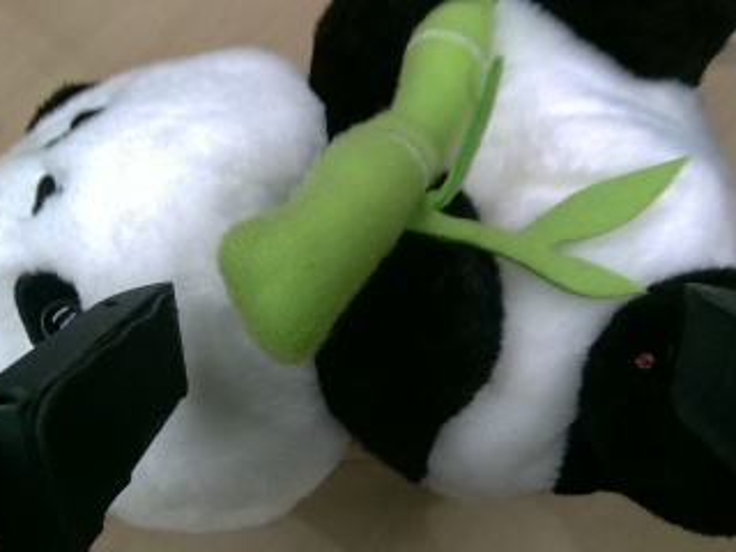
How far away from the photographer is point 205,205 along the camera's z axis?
9.8cm

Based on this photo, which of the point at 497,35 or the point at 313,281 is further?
the point at 497,35

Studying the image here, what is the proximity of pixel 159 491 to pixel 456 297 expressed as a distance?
7.6cm

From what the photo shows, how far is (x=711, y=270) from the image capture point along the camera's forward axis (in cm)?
8.9

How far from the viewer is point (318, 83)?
0.437ft

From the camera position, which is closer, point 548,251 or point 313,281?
point 313,281

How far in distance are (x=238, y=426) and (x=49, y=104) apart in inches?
4.67

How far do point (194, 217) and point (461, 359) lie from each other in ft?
0.191

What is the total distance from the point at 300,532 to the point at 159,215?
15.0 centimetres

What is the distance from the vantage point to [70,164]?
10.5cm

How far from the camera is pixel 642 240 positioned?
98 mm

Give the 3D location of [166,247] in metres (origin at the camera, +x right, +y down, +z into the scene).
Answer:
(-0.038, -0.005, 0.095)

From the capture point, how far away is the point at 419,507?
192 millimetres

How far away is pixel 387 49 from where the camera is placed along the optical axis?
0.121m

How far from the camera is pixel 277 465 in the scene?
0.371 feet

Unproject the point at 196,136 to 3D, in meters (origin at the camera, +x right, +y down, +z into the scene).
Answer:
(-0.034, -0.028, 0.101)

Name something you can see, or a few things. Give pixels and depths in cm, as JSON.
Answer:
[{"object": "green felt bamboo stalk", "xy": [350, 219], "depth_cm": 7.2}]

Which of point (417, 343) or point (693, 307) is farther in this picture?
point (417, 343)
